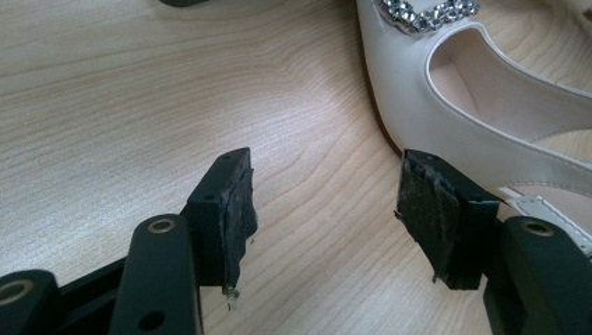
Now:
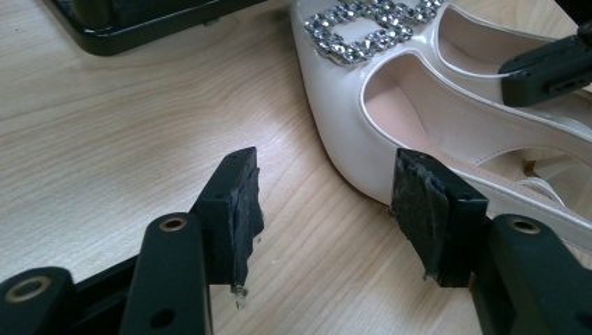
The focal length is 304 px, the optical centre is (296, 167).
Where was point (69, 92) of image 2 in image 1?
[145, 39]
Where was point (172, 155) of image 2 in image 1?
[238, 109]
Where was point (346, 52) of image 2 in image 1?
[416, 20]
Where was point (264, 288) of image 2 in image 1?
[319, 242]
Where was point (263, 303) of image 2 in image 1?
[318, 256]
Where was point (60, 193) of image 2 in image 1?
[138, 133]
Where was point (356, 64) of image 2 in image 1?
[424, 34]
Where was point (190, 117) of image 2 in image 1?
[255, 74]
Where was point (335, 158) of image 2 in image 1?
[391, 127]
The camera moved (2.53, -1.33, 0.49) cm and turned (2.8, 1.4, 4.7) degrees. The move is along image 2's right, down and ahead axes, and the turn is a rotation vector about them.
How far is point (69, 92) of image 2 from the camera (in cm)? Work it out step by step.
In image 1: (145, 39)
Lens distortion: small
Corrected for the turn = (145, 39) rotated by (-2.8, -1.4, -4.7) degrees = (129, 68)
Shift in x = 129 - 69 = 60 px
Pixels from centre = 129 - 296 = -167 px
Depth = (focal length * move right - pixels from centre * move ahead) / shift = (304 * 2.53 - (-167) * 0.49) / 60 = (769.12 - (-81.83)) / 60 = 850.95 / 60 = 14.2 cm
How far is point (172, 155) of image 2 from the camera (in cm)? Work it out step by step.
In image 1: (238, 109)
Lens distortion: small
Corrected for the turn = (238, 109) rotated by (-2.8, -1.4, -4.7) degrees = (227, 129)
Shift in x = 227 - 172 = 55 px
Pixels from centre = 227 - 296 = -69 px
Depth = (focal length * move right - pixels from centre * move ahead) / shift = (304 * 2.53 - (-69) * 0.49) / 55 = (769.12 - (-33.81)) / 55 = 802.93 / 55 = 14.6 cm
